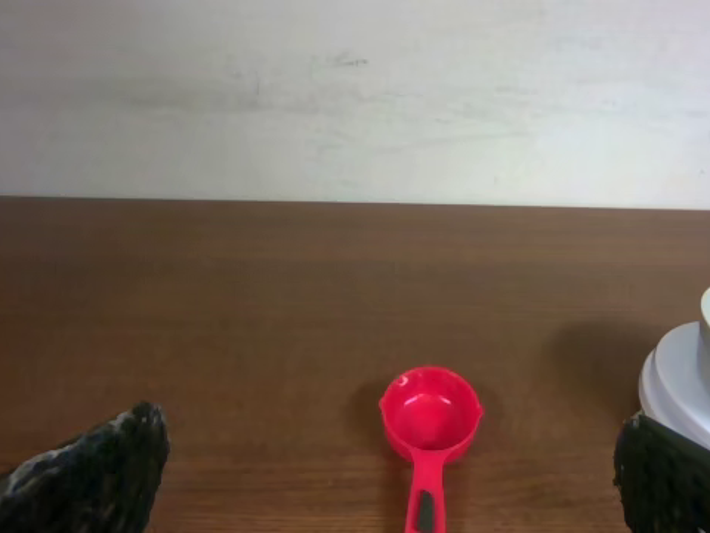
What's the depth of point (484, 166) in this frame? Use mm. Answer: Point (484, 166) sits about 587 mm away.
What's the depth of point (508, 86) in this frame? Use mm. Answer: Point (508, 86) sits about 539 mm away.
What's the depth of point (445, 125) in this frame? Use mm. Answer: Point (445, 125) sits about 565 mm away.
